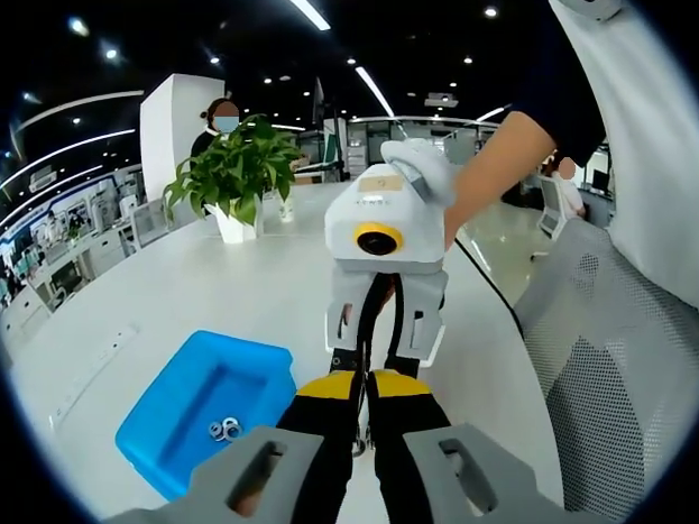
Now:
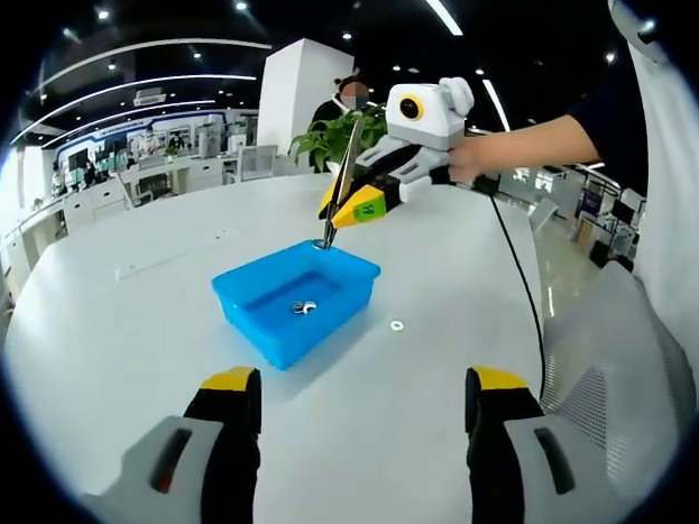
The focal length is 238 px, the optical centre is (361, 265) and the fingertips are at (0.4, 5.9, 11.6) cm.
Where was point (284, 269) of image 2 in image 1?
[188, 378]
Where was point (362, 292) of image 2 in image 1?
[283, 394]
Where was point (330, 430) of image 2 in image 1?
out of view
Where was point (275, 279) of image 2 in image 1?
[179, 401]
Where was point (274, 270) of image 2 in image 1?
[177, 385]
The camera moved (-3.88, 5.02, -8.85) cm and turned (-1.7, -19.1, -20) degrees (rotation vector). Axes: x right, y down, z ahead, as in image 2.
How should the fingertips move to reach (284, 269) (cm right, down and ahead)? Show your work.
In image 1: (188, 378)
Lens distortion: too large to triangulate
Depth ≈ 30.9 cm
Right of the camera ≈ -10.3 cm
Down from the camera ≈ 0.6 cm
Offset = (right, down, depth) - fingertips = (-10.3, 0.6, 30.9) - (0.4, 5.9, 11.6) = (-10.7, -5.3, 19.3) cm
Between the fingers? no
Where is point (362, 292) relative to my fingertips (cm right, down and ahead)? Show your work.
In image 1: (283, 394)
Lens distortion: too large to triangulate
Depth ≈ 27.7 cm
Right of the camera = (x - centre x) × depth / focal length = (362 - 361) × 27.7 / 238 = 0.1 cm
Down from the camera = (y - centre y) × depth / focal length = (292 - 265) × 27.7 / 238 = 3.1 cm
Offset = (right, down, depth) - fingertips = (0.1, 3.1, 27.7) - (0.4, 5.9, 11.6) = (-0.3, -2.8, 16.1) cm
Between the fingers? no
